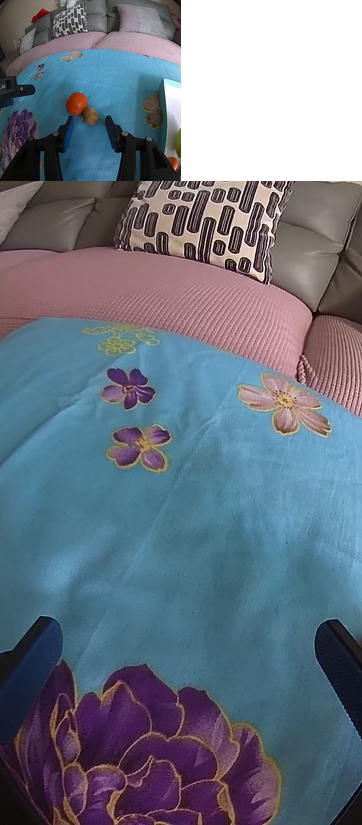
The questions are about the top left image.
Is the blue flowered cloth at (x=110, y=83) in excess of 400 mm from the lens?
No
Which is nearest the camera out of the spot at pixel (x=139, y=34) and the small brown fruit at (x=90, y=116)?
The small brown fruit at (x=90, y=116)
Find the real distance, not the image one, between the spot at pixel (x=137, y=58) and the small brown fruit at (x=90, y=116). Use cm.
22.1 cm
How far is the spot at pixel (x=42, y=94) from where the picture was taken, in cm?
19.1 cm
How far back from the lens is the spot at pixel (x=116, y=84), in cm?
17.0 cm
